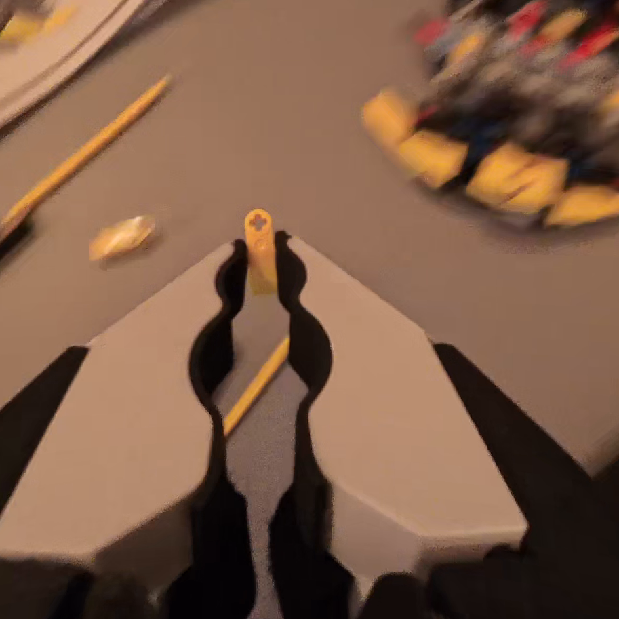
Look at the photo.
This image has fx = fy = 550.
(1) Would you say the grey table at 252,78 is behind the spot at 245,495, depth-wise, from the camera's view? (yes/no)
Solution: Yes
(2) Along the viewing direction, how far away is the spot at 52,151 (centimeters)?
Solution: 22.8 cm
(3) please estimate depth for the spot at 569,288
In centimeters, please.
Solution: 22.9 cm
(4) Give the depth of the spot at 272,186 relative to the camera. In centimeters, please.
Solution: 23.1 cm
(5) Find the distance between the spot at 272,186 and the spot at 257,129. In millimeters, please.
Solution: 28 mm
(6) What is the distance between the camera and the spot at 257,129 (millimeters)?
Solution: 236 mm
